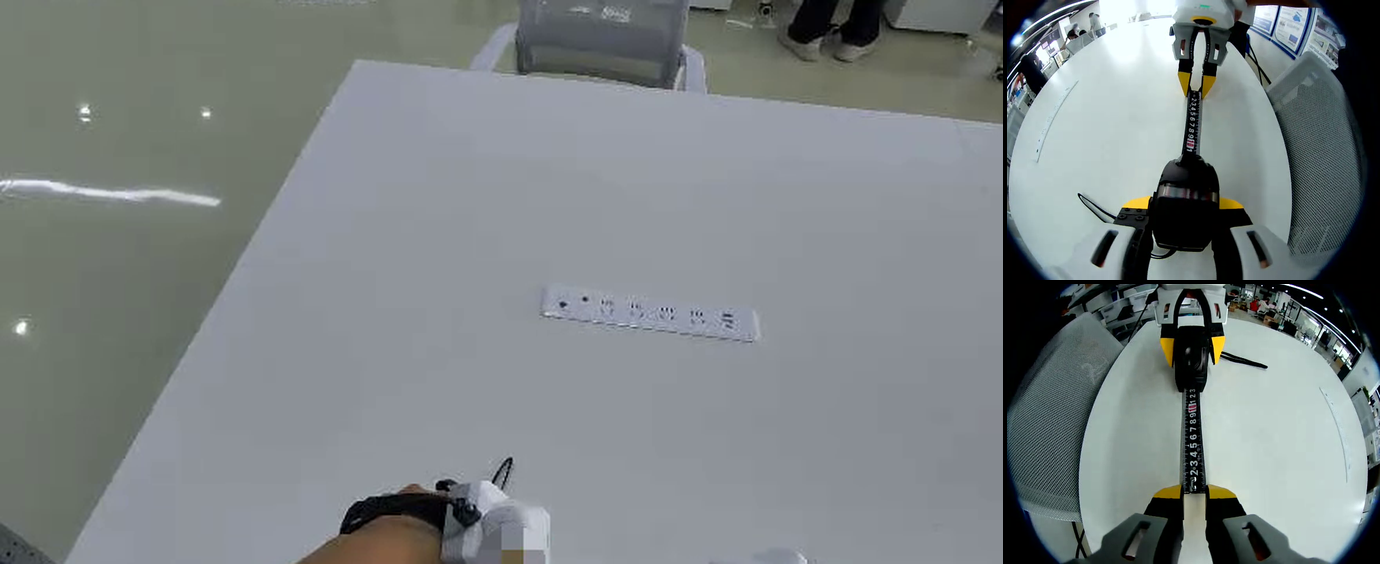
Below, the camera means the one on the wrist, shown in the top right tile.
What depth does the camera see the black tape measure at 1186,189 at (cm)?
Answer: 6.7 centimeters
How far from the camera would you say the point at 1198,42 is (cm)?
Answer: 37.4 centimeters
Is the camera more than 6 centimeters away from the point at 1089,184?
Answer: Yes
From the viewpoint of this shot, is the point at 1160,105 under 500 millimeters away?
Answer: Yes
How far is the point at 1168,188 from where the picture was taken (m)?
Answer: 0.067 meters
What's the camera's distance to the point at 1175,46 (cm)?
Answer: 14.7 centimeters
